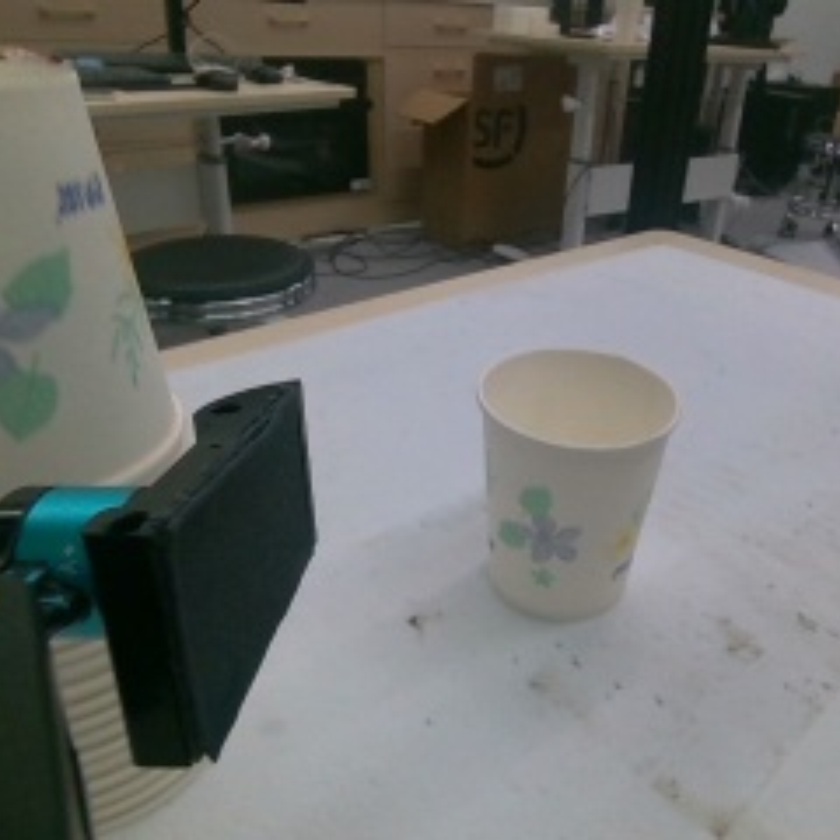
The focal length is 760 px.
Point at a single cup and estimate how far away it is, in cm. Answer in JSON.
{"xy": [575, 477], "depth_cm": 23.8}
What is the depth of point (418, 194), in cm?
305.8
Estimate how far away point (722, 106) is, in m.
2.795
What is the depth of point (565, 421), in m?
0.294
